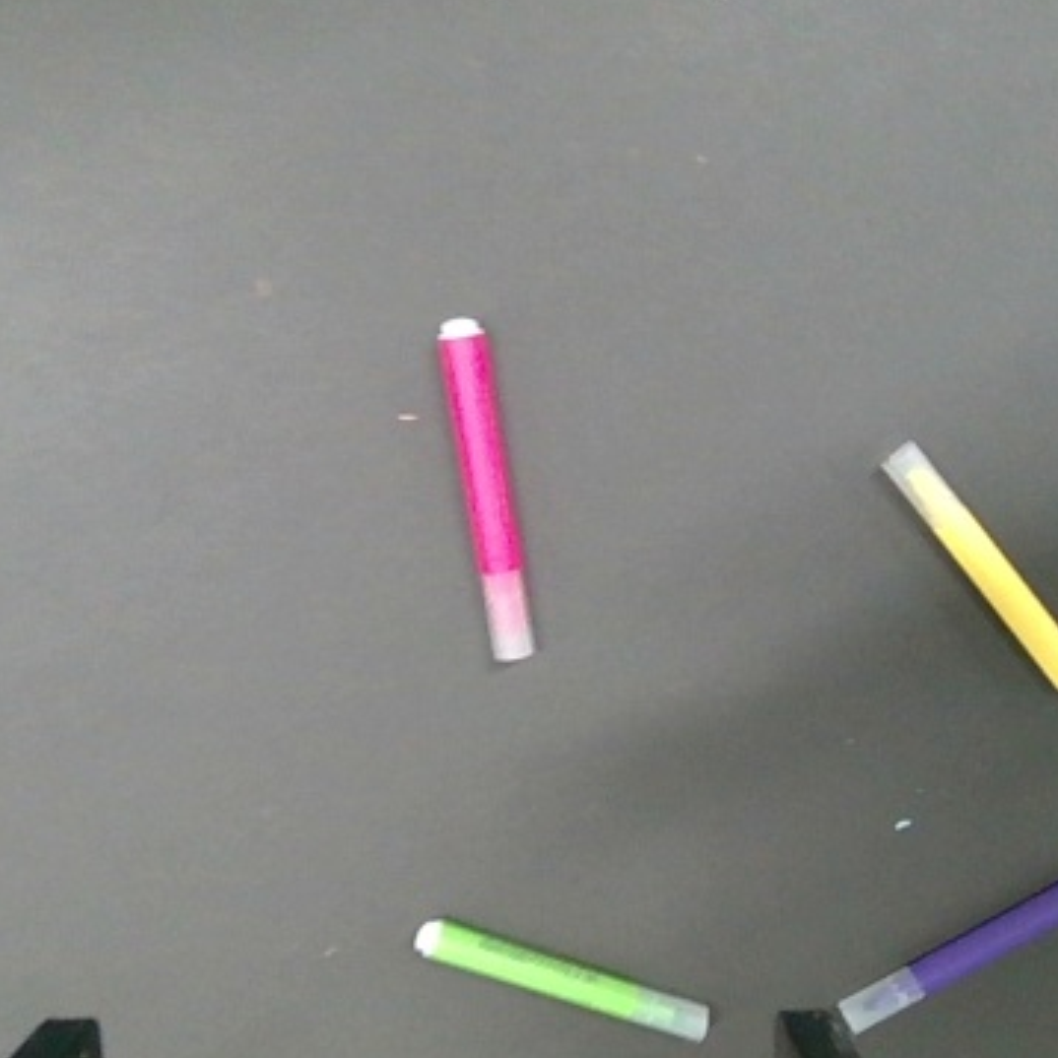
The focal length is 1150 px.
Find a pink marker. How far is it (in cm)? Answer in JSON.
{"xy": [465, 347], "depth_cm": 43.6}
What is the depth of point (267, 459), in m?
0.45
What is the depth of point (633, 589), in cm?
46.9
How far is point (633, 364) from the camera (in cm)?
45.0
